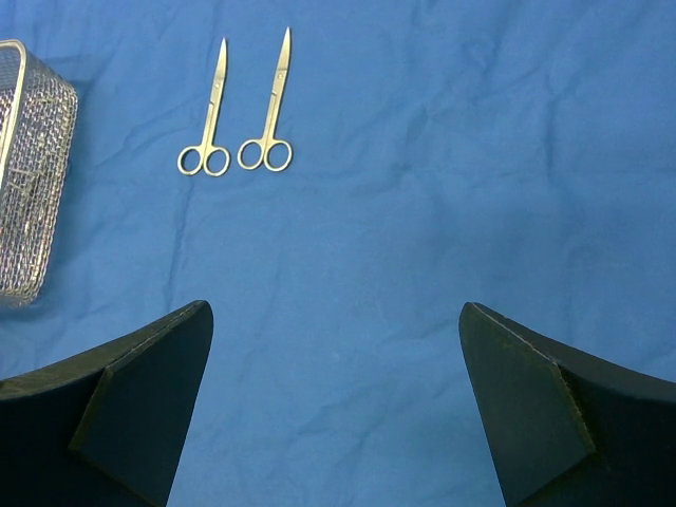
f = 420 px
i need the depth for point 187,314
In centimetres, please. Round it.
13 centimetres

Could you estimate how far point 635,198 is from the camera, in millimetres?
280 millimetres

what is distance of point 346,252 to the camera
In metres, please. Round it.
0.33 metres

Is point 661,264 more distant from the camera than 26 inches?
No

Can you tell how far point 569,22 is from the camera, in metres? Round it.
0.31 metres

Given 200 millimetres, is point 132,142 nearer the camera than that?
No

